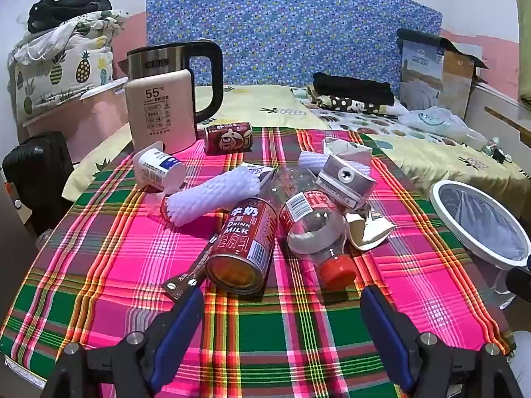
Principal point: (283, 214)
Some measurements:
In centimetres, what is the displacement from the camera's optical center to the electric kettle? Use the axes x right, y down, z forward.

(-20.4, -21.7, 35.9)

